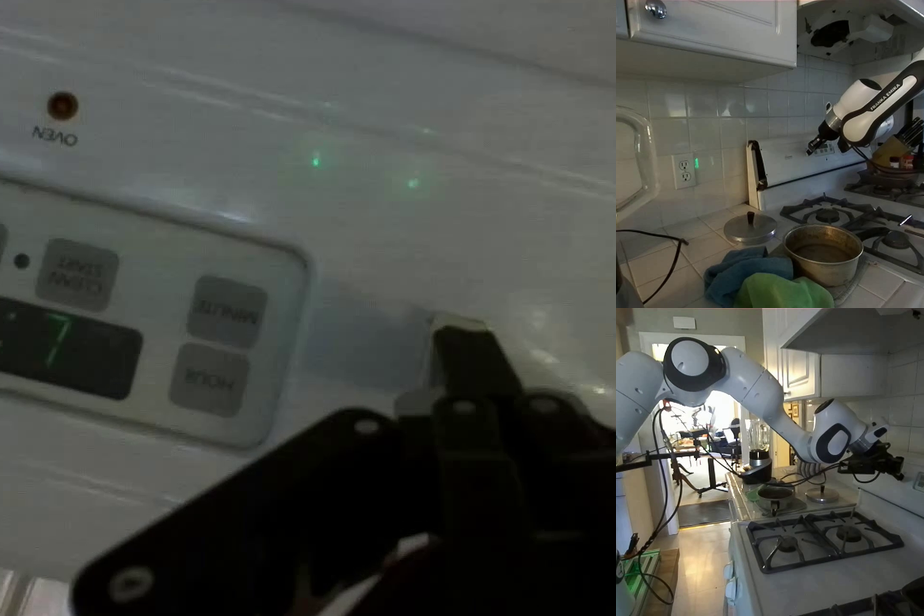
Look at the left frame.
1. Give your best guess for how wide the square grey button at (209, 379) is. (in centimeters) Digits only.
1.9
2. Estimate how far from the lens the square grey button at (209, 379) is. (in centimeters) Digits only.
18.0
